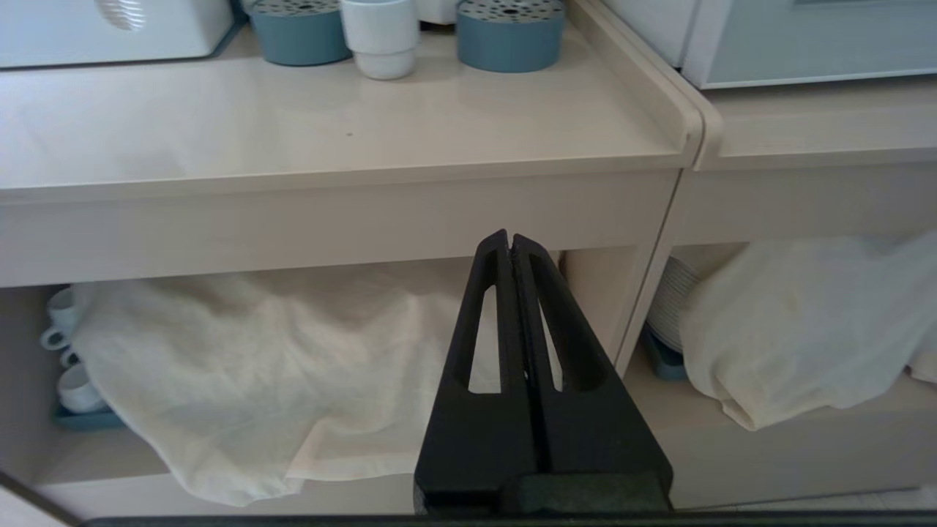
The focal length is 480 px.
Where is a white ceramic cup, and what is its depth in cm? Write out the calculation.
Pixel: (379, 35)
Edge pixels: (345, 40), (419, 40)
Apparent size = 419 - 345 = 74 px
Actual size: about 7.3 cm
Distance from the camera = focal length * actual size / apparent size = 480 * 7.3 / 74 = 47.4 cm
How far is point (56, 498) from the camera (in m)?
0.691
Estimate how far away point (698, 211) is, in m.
0.435
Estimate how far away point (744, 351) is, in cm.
73.0
